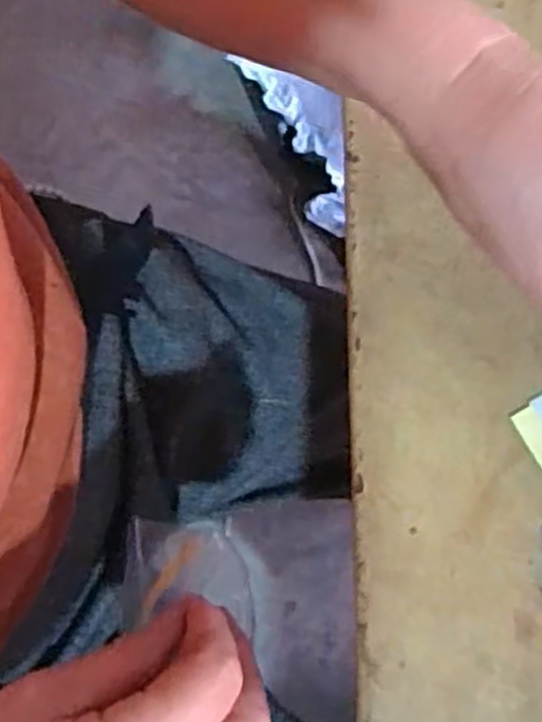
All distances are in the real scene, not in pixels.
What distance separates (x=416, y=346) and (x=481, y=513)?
0.06 metres

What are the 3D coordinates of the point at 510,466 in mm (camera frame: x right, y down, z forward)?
(83, 37, 276)

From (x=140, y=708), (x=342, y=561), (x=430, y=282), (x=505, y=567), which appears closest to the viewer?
(x=140, y=708)

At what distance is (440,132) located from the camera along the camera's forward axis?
0.23 m

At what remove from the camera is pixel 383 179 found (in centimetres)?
30.7

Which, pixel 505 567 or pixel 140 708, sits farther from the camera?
pixel 505 567

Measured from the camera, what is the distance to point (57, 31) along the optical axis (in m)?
1.20

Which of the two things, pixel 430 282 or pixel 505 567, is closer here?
pixel 505 567

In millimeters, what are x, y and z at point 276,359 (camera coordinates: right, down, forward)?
(4, -2, 487)

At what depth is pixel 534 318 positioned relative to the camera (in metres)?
0.29

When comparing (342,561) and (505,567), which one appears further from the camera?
(342,561)

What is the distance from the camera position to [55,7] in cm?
120.1

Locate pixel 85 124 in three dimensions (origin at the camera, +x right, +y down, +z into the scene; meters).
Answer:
(-0.271, -0.348, 1.152)

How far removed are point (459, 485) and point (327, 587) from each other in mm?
740

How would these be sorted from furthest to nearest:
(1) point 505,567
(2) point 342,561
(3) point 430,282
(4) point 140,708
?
(2) point 342,561, (3) point 430,282, (1) point 505,567, (4) point 140,708

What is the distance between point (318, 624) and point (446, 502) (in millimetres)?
748

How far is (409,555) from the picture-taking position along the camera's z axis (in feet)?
0.88

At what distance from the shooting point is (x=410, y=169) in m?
0.31

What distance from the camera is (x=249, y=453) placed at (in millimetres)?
496

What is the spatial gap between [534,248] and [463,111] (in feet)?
0.15

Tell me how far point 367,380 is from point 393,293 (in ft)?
0.12

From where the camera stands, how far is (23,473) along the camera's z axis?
13.45 inches

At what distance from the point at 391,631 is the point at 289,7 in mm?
213
